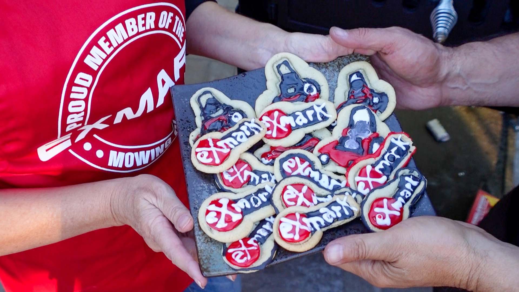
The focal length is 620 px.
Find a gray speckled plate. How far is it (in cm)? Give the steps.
Position in the image: (206, 181)
Edge pixels: (179, 142), (433, 208)
Size in the image = √((433 - 179)² + (208 - 142)²) = 262 px
Actual size ≈ 29.8 cm
Distance = focal length · actual size / size in the image = 620 · 29.8 / 262 = 70.5 cm
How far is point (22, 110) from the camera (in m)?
0.597
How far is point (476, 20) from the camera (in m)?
0.867
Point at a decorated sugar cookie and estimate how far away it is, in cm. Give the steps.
Position in the image: (313, 222)
Edge pixels: (274, 238), (356, 203)
Size in the image = √((356 - 274)² + (238 - 203)²) = 89 px
Actual size ≈ 9.6 cm
Distance = focal length · actual size / size in the image = 620 · 9.6 / 89 = 66.9 cm
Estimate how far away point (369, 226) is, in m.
0.674
